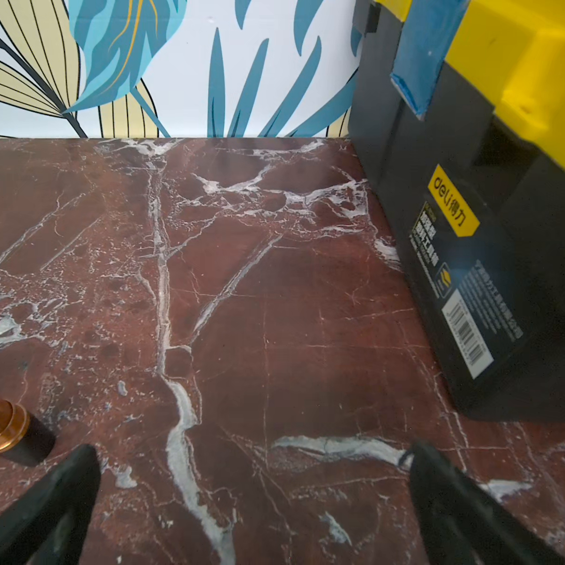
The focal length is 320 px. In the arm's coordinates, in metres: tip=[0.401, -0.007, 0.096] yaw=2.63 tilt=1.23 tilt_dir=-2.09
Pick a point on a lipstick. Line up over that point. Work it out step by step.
Lipstick: at (6, 430)
Going straight down, the gripper lands at: (250, 516)
Error right in the picture ≈ -0.110 m
Error up in the picture ≈ 0.023 m
Picture right, in the arm's axes = (cos(yaw), sin(yaw)) = (cos(2.63), sin(2.63)) = (-0.872, 0.490)
Picture up, in the arm's axes = (-sin(yaw), cos(yaw)) = (-0.490, -0.872)
Move = error right × picture right + error up × picture up = -0.110 × (-0.872, 0.490) + 0.023 × (-0.490, -0.872) = (0.085, -0.074) m
Target = tip + move = (0.401, -0.007) + (0.085, -0.074) = (0.486, -0.081) m
Distance to move = √(0.085² + (-0.074)²) = 0.113 m
Lined up before the move (within 0.02 m)? 0.113 ≥ 0.02, so no
